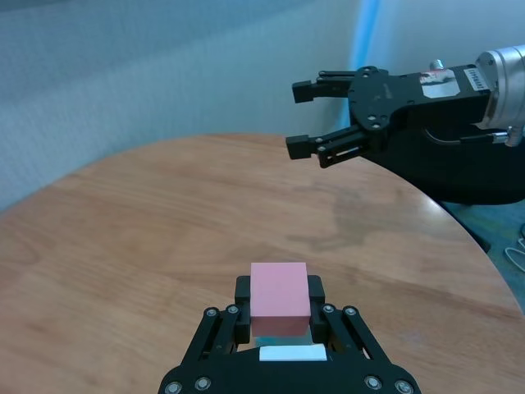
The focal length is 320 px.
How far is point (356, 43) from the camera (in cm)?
118.6
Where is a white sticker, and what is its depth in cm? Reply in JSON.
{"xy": [478, 84], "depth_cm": 23.7}
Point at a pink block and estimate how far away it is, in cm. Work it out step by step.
Location: (280, 300)
Opposite edges: (280, 263), (280, 336)
Apparent span = 336 − 263 = 73 px
Actual span ≈ 3.7 cm
Depth = focal length × actual span ÷ apparent span = 320 × 3.7 ÷ 73 = 16.2 cm
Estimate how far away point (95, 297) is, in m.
0.316
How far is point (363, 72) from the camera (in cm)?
27.9
